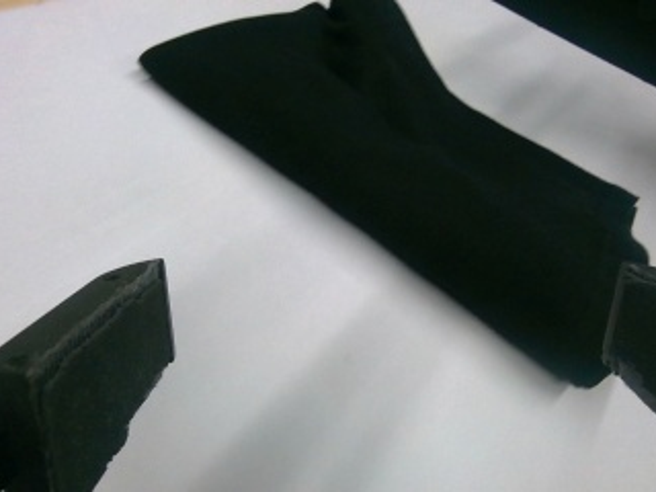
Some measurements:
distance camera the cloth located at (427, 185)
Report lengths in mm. 243 millimeters
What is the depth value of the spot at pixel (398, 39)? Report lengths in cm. 32.4 centimeters
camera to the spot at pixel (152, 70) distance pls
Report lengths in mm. 291 millimeters
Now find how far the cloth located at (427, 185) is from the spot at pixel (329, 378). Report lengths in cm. 11.6 centimeters
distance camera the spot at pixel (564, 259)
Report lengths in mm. 224 millimeters
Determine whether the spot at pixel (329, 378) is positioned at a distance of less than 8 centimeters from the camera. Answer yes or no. no
